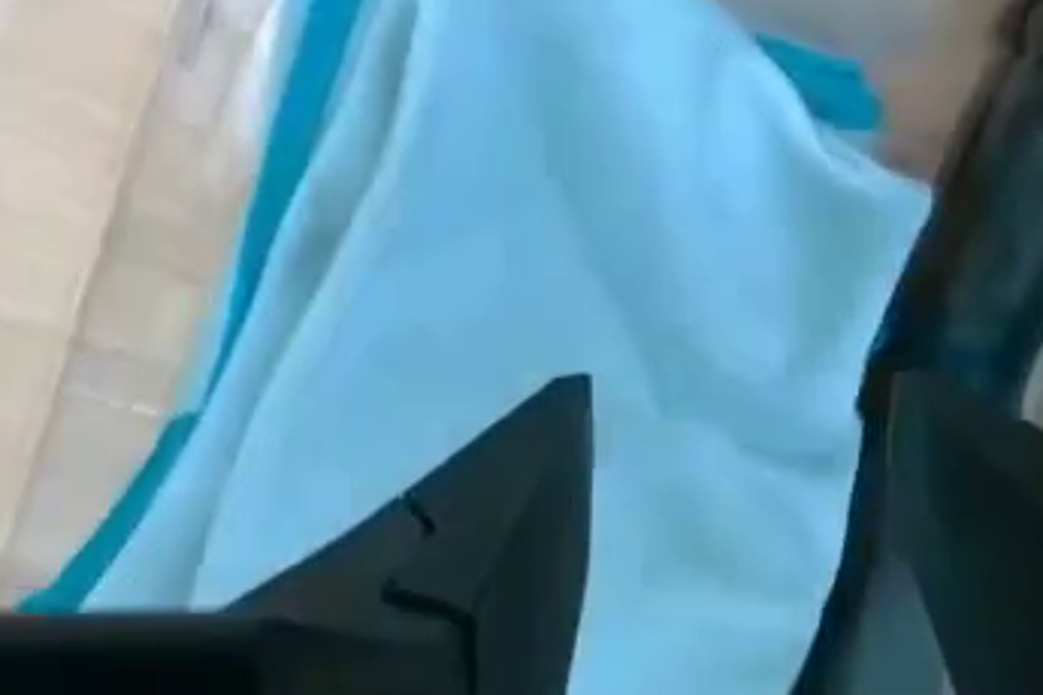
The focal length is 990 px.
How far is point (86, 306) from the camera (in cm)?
18.7
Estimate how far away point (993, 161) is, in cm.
19.7
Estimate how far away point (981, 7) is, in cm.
20.8
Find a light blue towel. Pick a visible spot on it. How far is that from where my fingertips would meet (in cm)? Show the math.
Where the fingertips would meet: at (739, 410), depth ≈ 10.9 cm
Light blue towel: at (575, 206), depth ≈ 17.5 cm
Forward = object depth - fingertip depth = 17.5 - 10.9 = 6.6 cm
Right of the fingertips ≈ -2.3 cm
Down from the fingertips ≈ -2.5 cm
Total distance = √(forward² + right² + down²) = √(6.6² + (-2.3)² + (-2.5)²) = 7.4 cm
